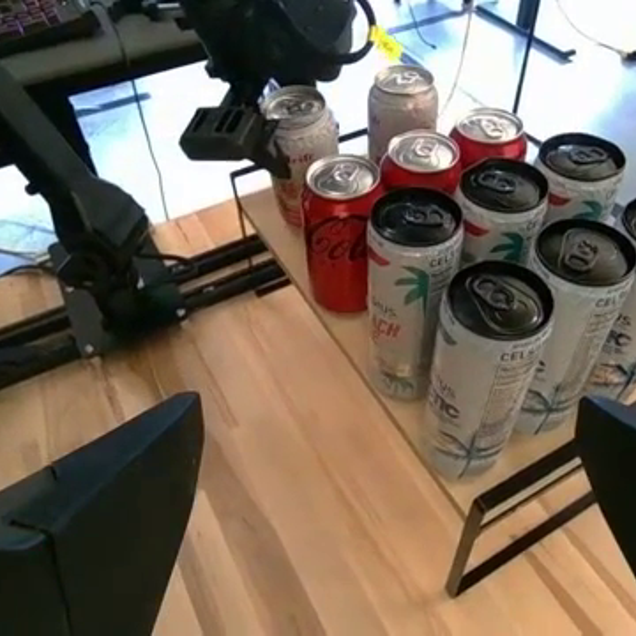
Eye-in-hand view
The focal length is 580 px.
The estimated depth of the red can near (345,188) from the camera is 16 inches.
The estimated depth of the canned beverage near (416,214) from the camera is 13 inches.
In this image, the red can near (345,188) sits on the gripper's left.
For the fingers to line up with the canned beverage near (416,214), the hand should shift 1 inch right.
